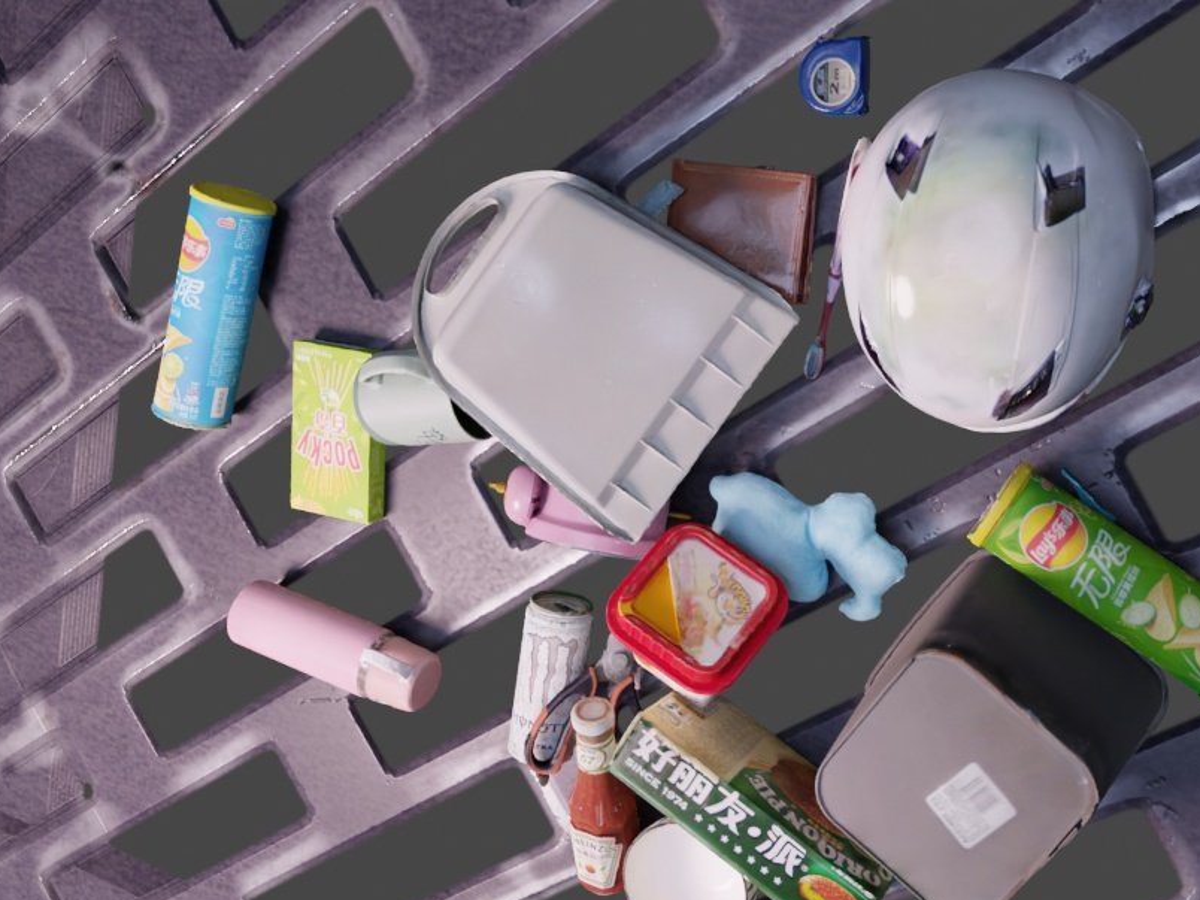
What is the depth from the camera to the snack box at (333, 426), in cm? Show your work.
Edge pixels: (338, 345), (336, 518)
Physical span across the view ~ 15.6 cm
Apparent span = sqrt((338 - 336)**2 + (518 - 345)**2) = 173 px
Focal length ~ 1370 px
Depth = focal length * physical span / apparent span = 1370 * 15.6 / 173 = 123.5 cm
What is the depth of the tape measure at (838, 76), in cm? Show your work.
Edge pixels: (833, 38), (833, 116)
Physical span across the view ~ 5.8 cm
Apparent span = 116 - 38 = 78 px
Depth = focal length * physical span / apparent span = 1370 * 5.8 / 78 = 101.9 cm
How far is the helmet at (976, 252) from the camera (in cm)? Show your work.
Edge pixels: (994, 68), (994, 433)
Physical span across the view ~ 25.2 cm
Apparent span = 433 - 68 = 365 px
Depth = focal length * physical span / apparent span = 1370 * 25.2 / 365 = 94.6 cm
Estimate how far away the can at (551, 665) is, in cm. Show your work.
Edge pixels: (562, 591), (539, 760)
Physical span across the view ~ 14.9 cm
Apparent span = sqrt((562 - 539)**2 + (760 - 591)**2) = 171 px
Depth = focal length * physical span / apparent span = 1370 * 14.9 / 171 = 119.4 cm
